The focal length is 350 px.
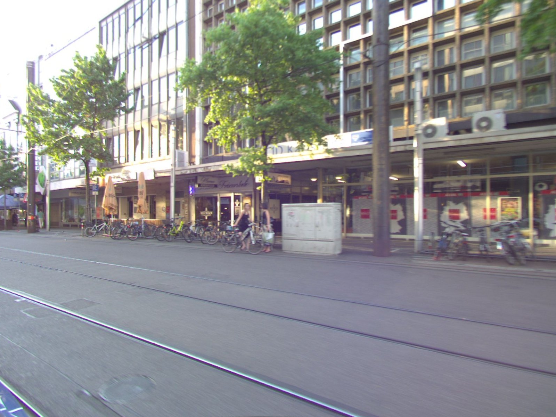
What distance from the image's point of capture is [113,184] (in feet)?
72.8

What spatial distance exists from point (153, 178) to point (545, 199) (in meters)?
19.2

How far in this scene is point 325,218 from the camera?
36.6 feet

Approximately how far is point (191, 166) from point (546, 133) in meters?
17.5

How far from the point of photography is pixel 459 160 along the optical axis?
47.0 feet

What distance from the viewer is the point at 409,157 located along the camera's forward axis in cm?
1413

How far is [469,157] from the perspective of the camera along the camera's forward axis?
1367 centimetres

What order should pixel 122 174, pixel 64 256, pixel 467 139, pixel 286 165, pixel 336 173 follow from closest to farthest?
pixel 467 139, pixel 64 256, pixel 286 165, pixel 336 173, pixel 122 174

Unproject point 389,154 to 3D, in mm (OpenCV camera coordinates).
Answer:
(3273, -1563, 10393)

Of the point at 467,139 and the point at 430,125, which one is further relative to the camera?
the point at 430,125

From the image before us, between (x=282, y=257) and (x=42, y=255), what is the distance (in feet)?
31.4

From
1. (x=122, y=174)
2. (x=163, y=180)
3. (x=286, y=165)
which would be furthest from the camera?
(x=122, y=174)

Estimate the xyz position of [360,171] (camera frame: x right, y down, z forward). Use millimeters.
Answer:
(4284, -1872, 18280)

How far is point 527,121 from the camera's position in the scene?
1211 cm

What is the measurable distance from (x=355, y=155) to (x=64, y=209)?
31.5 m

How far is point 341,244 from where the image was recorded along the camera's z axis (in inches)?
442

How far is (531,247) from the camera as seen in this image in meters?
8.53

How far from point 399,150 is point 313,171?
6.05 meters

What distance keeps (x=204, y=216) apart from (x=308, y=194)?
7209mm

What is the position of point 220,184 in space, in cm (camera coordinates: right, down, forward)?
(-347, -138, 2050)

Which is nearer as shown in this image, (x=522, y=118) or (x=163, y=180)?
(x=522, y=118)

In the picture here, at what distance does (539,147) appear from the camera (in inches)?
483

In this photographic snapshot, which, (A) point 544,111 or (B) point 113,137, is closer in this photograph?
(A) point 544,111
